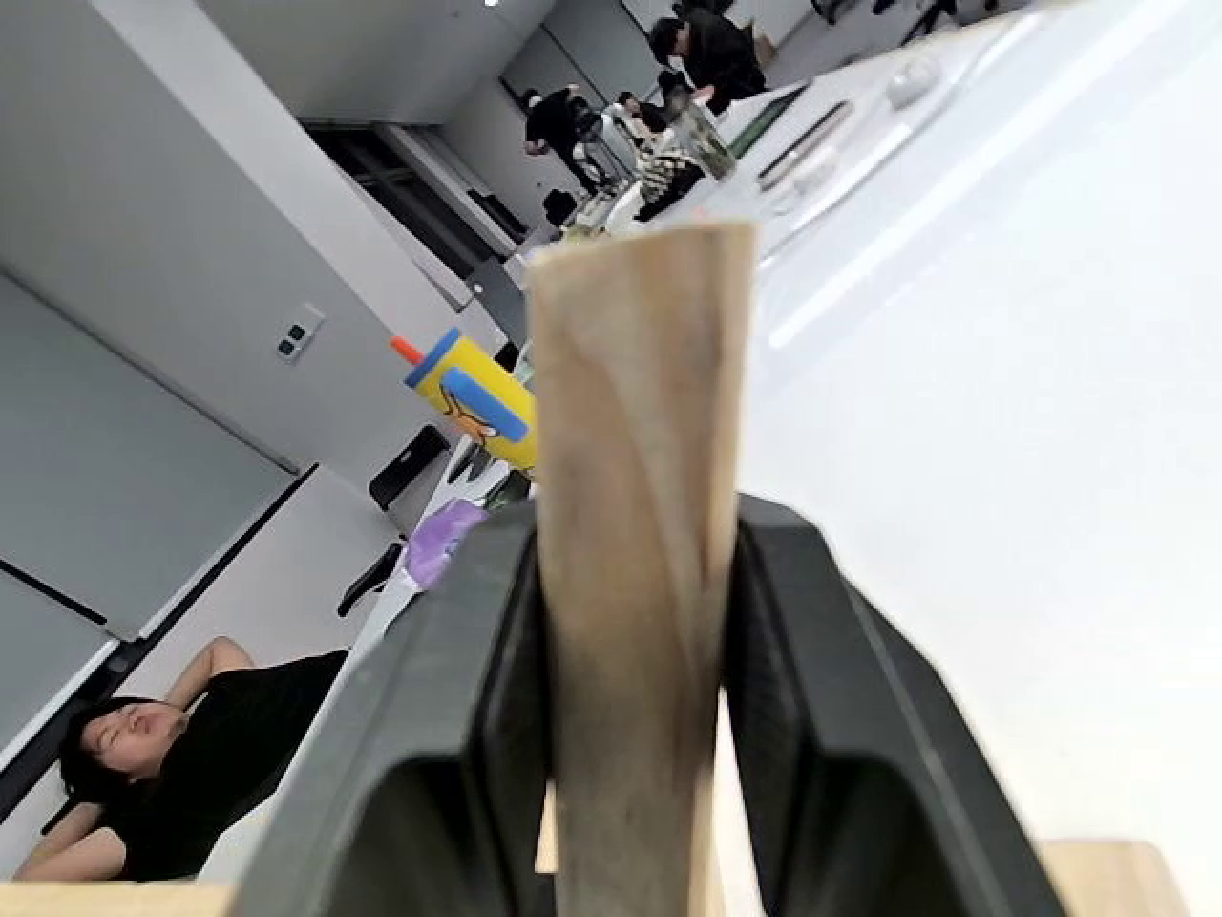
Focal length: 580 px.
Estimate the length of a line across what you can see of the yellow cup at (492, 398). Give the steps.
Actual size: about 8.3 cm
Edges: (464, 433), (512, 376)
Size in the image = sqrt((512 - 464)^2 + (433 - 376)^2) = 75 px
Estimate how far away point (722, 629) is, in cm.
7.4
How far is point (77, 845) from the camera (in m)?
1.156
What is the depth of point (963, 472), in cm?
26.1
